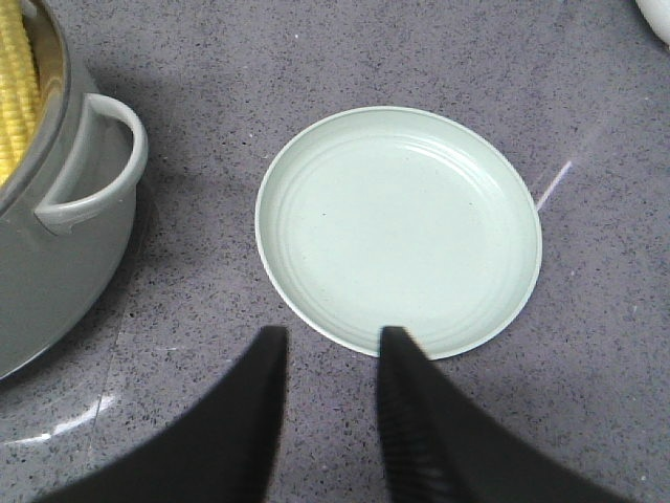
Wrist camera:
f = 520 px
If the gripper pulled the corn sideways toward itself, which way would the corn slide, right or left, from the camera's view?
Right
Suppose the picture is shown in a mirror. Does the corn then appear on the left?
No
